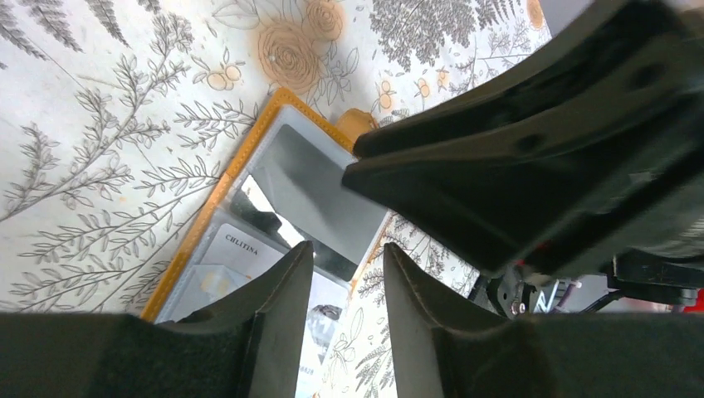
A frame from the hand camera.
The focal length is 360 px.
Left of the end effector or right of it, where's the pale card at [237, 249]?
It's left for the pale card at [237, 249].
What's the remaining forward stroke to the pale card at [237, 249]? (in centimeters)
I'd say 1.0 cm.
